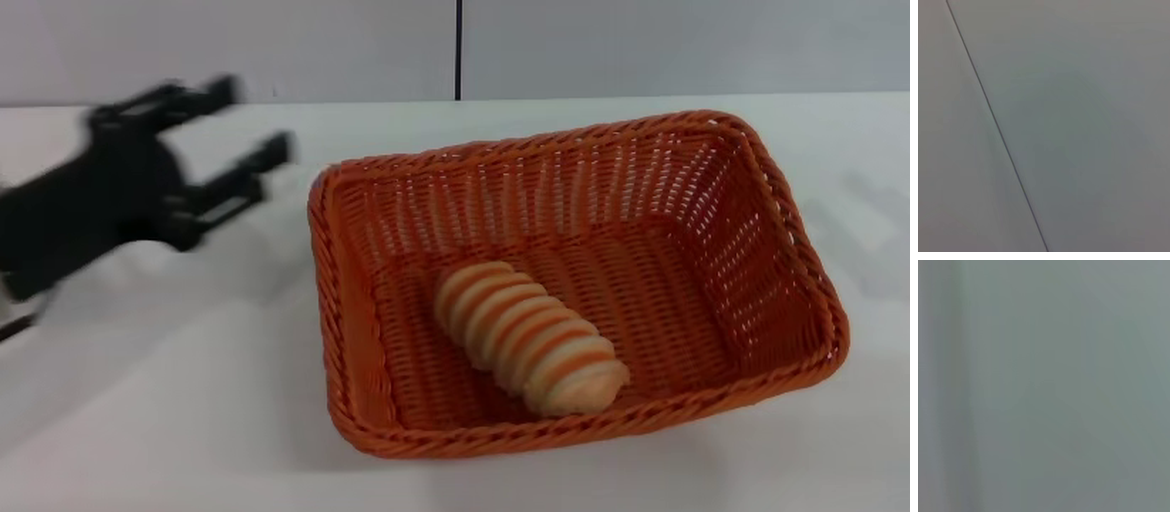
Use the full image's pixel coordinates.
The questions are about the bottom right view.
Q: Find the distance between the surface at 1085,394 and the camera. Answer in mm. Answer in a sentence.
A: The range from the camera to the surface at 1085,394 is 454mm.
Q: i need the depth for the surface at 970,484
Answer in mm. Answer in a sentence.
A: From the lens, the surface at 970,484 is about 380mm away.
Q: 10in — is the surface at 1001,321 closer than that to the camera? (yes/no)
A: no
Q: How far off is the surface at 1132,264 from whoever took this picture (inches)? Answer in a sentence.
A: The surface at 1132,264 sits 19.3in from the camera.
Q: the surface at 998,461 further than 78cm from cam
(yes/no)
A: no
